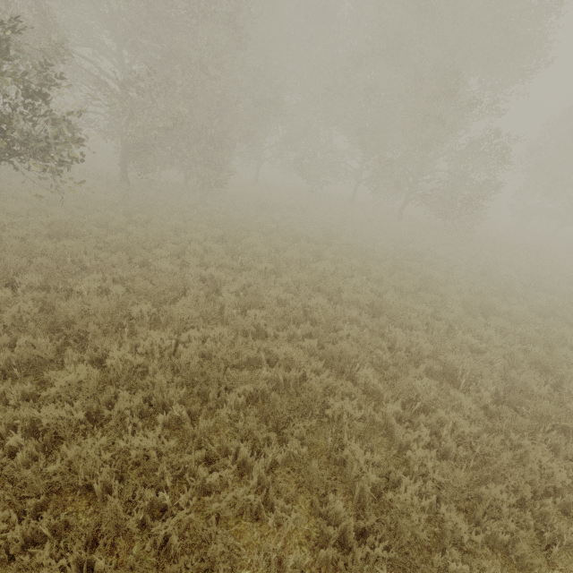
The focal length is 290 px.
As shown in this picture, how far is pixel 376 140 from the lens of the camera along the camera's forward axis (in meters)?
19.2

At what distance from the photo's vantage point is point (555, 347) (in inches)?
275

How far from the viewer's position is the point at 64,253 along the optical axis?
26.0ft

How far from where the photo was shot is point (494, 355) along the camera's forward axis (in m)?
6.67

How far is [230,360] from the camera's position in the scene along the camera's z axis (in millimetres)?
5141

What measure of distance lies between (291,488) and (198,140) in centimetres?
1699

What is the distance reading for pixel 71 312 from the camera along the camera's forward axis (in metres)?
5.50

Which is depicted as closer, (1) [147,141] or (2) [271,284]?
(2) [271,284]

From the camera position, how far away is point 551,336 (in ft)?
24.6

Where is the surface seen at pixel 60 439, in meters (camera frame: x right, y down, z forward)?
(-3.06, 2.06, 3.88)

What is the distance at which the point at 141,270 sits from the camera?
8.09 m

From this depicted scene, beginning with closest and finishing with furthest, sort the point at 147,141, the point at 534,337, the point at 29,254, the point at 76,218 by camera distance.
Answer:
the point at 534,337
the point at 29,254
the point at 76,218
the point at 147,141

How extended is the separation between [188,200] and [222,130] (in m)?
6.68

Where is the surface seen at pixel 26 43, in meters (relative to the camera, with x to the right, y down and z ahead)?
(-8.28, -7.74, 9.12)

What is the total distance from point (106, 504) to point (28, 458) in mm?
1061

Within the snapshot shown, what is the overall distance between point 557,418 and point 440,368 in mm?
2039

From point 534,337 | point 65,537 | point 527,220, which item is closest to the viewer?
point 65,537

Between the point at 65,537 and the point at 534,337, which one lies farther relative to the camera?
the point at 534,337

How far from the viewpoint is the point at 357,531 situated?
335 cm

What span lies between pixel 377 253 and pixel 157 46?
13.8 meters

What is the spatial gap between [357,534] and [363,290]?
6.55 metres

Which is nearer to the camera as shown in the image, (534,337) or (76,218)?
(534,337)

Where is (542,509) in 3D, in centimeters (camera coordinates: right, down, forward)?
(332, 290, 372)
